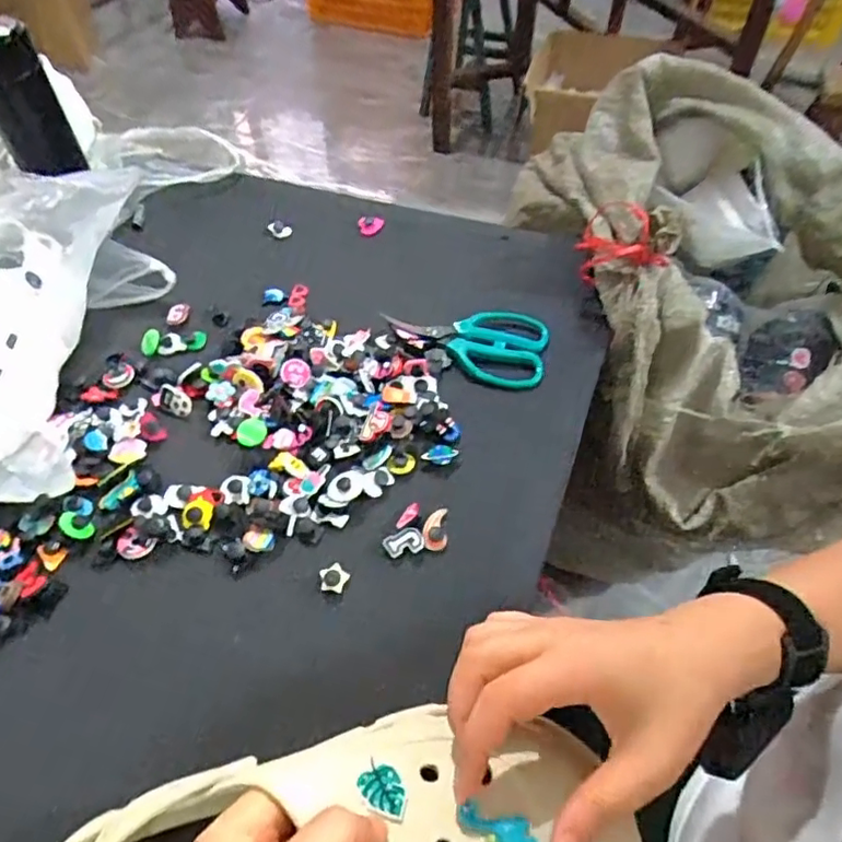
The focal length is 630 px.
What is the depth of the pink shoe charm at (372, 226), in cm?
66.8
